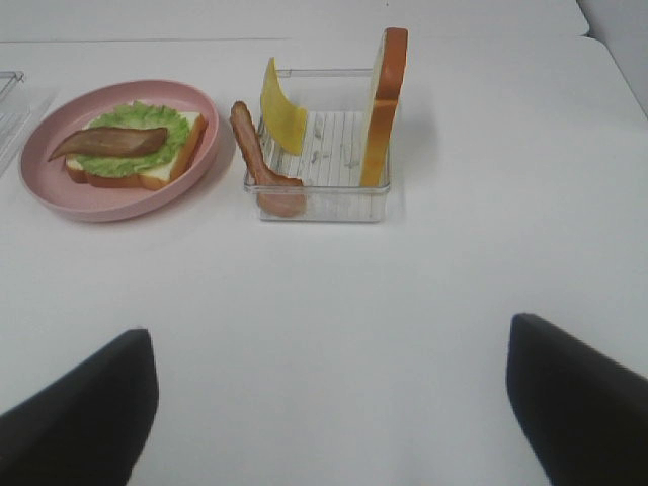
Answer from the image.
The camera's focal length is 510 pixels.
### depth from camera for point (427, 75)
[inches] Reply in plain English.
From the lens, point (427, 75) is about 24.7 in away.

### How far away from the viewer does point (240, 334) sit, in inches? Reply in plain English.
Point (240, 334) appears at a camera distance of 16.1 in.

### When you look at this photo, can you tell me which of the two, point (5, 26) or point (160, 71), is positioned farther away from the camera that took it? Reply in plain English.
Looking at point (5, 26) and point (160, 71), the one further back is point (5, 26).

### Looking at this photo, what's the depth of point (186, 391), in inches? Reply in plain English.
In this image, the depth of point (186, 391) is roughly 15.0 in.

